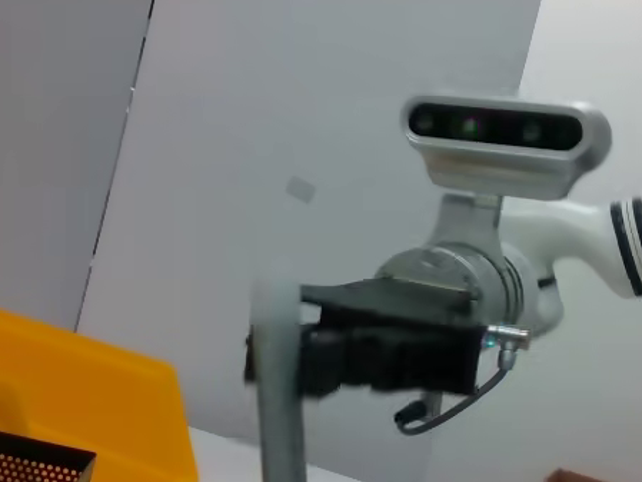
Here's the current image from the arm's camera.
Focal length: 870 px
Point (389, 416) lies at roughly 935 millimetres from the camera.
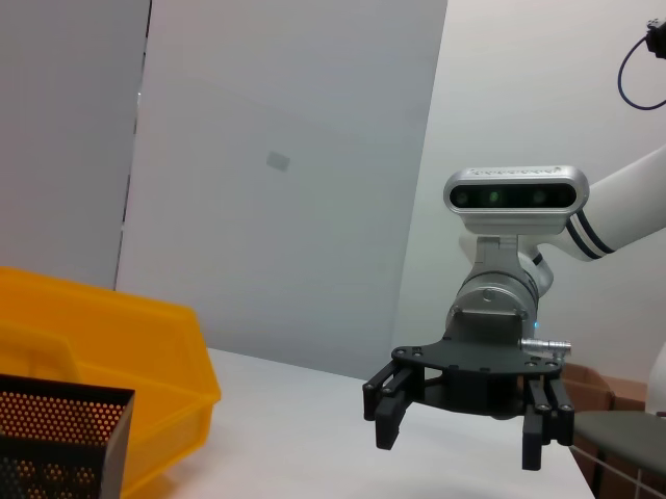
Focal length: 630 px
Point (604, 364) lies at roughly 2868 millimetres from the camera.
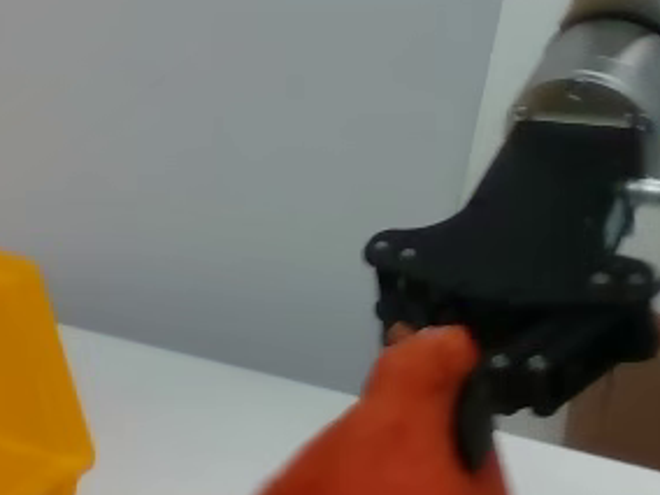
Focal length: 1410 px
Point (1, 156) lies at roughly 887 millimetres from the camera.
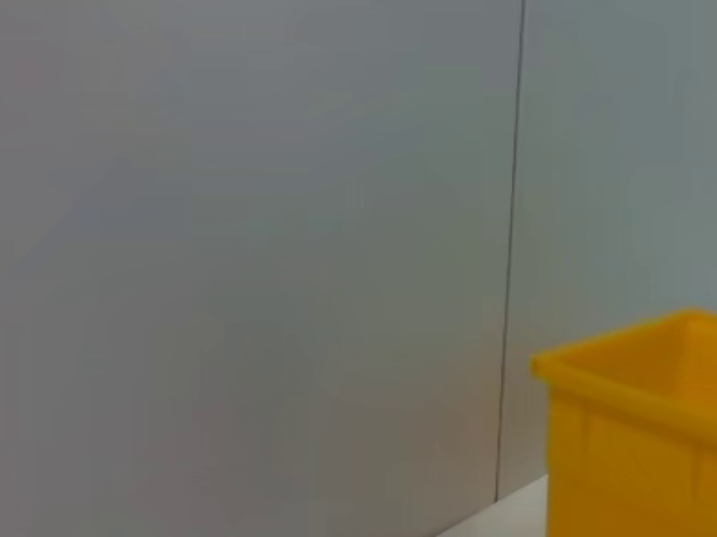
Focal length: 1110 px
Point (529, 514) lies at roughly 646 millimetres from the camera.
